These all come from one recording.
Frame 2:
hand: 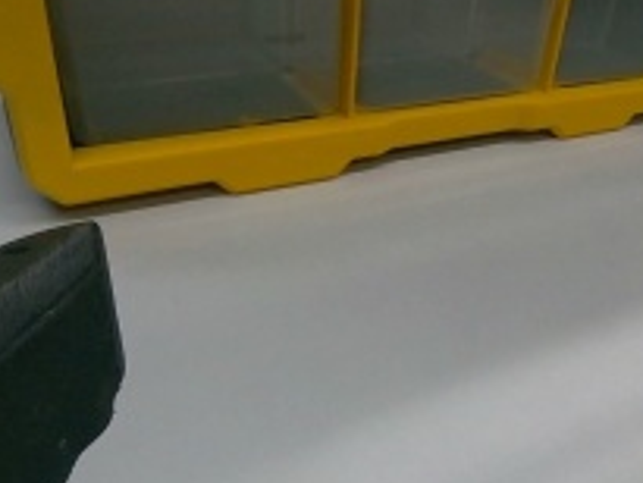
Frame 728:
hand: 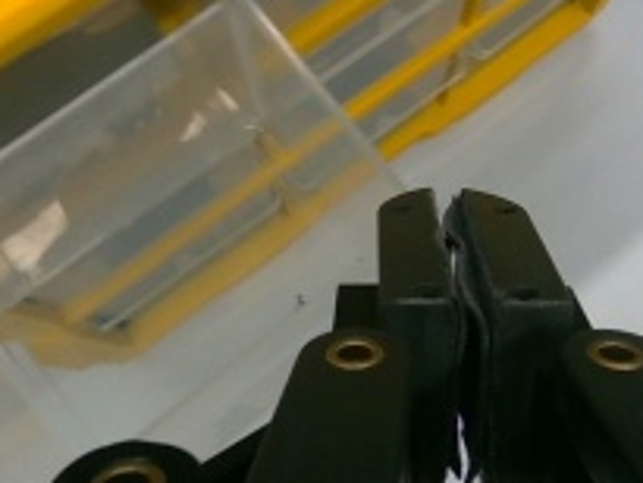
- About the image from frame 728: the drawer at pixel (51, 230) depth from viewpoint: 0.200 m.
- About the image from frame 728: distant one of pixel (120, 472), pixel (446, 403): Pixel (446, 403).
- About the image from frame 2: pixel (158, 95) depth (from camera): 0.282 m.
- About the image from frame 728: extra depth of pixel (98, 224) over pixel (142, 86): 0.050 m.
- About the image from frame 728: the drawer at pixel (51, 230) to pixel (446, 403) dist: 0.146 m.
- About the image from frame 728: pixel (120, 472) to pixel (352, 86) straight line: 0.274 m.
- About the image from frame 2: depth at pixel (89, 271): 0.086 m.
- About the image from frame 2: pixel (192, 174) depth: 0.289 m.
